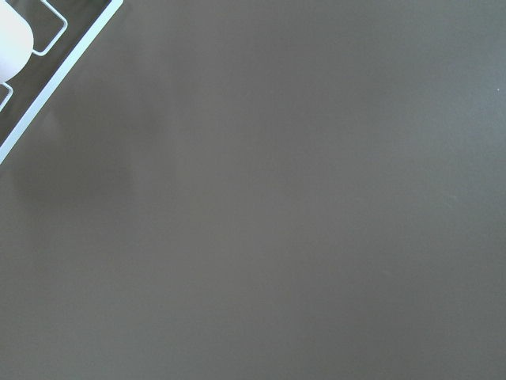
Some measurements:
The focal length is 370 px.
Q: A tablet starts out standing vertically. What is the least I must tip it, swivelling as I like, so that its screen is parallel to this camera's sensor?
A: about 87 degrees
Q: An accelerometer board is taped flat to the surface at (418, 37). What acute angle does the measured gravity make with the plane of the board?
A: about 90 degrees
